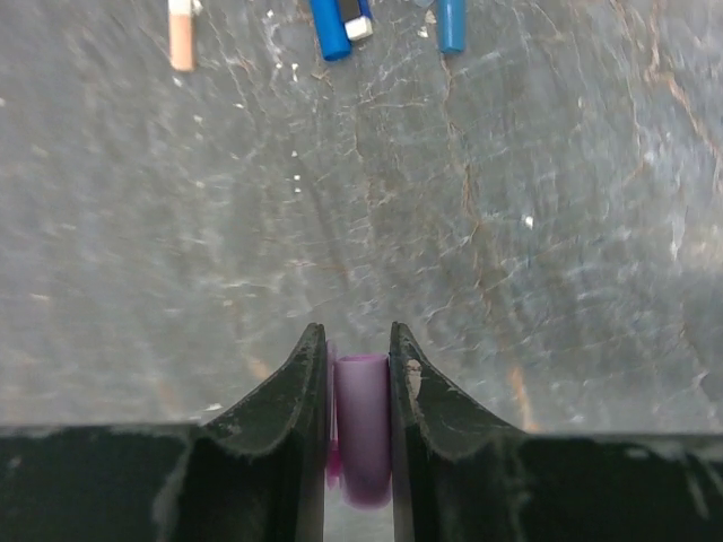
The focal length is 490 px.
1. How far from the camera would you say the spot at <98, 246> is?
I'd estimate 36.6 centimeters.
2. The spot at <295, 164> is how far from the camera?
It's roughly 28.5 centimeters from the lens.
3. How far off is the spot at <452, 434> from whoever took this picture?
That's 7.1 centimeters.
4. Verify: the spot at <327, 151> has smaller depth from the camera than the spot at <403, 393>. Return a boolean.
false
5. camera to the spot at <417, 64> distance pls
Close to 24.4 centimeters.
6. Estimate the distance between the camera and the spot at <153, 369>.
37.5 centimeters from the camera.
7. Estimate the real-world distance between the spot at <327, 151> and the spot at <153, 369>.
Around 22.4 centimeters.
